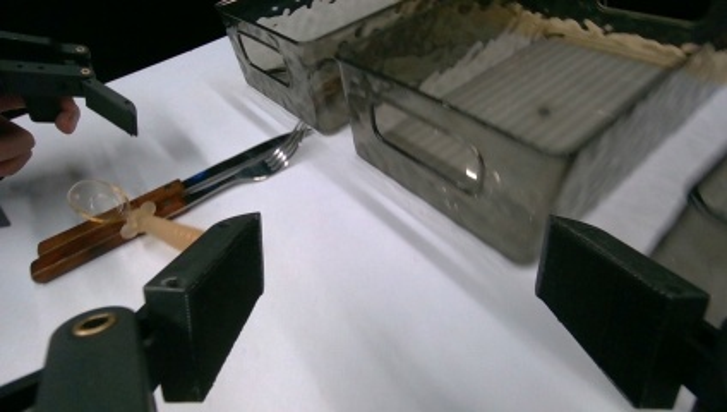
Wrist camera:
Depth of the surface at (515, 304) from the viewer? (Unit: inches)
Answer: Estimated at 7.1 inches.
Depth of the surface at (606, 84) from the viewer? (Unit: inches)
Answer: Estimated at 11.6 inches.
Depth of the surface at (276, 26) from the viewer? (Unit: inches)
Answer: Estimated at 15.0 inches.
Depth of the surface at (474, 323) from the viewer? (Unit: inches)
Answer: Estimated at 7.0 inches.
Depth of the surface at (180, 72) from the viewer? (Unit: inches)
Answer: Estimated at 16.9 inches.
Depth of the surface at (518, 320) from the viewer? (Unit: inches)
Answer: Estimated at 6.9 inches.
